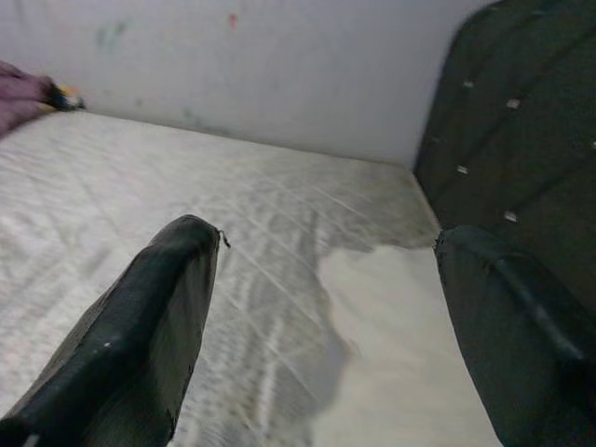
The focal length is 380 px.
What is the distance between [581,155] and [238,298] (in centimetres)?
56.4

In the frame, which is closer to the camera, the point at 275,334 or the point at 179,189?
the point at 275,334

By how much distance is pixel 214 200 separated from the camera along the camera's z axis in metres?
0.95

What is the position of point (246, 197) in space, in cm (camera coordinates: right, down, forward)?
(-13.8, -5.7, 98.7)

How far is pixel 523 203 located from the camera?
0.64 m

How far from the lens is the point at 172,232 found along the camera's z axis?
0.281 feet

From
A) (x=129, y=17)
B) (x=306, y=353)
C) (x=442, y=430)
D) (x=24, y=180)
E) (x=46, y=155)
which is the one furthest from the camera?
(x=129, y=17)

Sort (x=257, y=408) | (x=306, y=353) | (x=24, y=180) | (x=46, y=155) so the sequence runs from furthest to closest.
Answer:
(x=46, y=155)
(x=24, y=180)
(x=306, y=353)
(x=257, y=408)

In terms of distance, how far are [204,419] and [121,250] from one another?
0.39 metres

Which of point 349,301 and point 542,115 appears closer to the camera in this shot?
point 349,301

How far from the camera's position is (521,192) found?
65.3 centimetres

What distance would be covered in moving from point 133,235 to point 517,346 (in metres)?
0.80

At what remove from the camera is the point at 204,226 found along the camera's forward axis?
0.314ft

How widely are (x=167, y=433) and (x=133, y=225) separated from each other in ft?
2.62

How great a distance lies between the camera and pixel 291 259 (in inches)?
30.92

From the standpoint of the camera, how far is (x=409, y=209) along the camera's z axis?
1.07 m

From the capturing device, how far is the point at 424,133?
1266mm

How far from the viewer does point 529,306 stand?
6.5 centimetres

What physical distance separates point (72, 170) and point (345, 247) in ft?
2.41

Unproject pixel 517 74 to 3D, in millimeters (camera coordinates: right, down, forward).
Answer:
(422, -281, 730)

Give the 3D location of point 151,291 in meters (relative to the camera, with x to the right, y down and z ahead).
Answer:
(-0.025, 0.012, 0.064)

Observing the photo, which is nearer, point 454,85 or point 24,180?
point 24,180

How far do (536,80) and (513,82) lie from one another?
7.8cm
